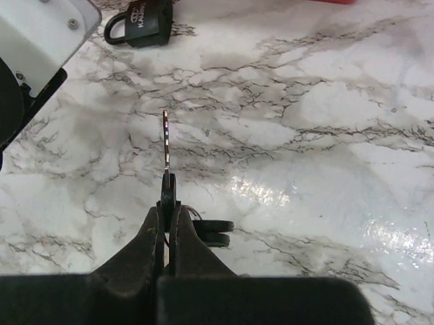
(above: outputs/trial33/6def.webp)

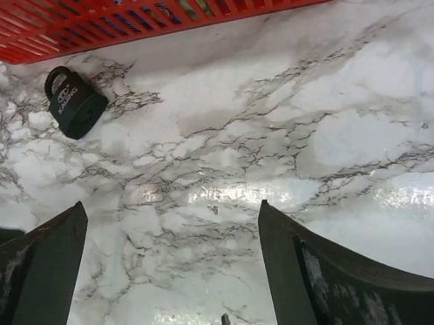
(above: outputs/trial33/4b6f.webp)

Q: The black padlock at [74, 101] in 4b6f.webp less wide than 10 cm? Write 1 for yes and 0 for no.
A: 1
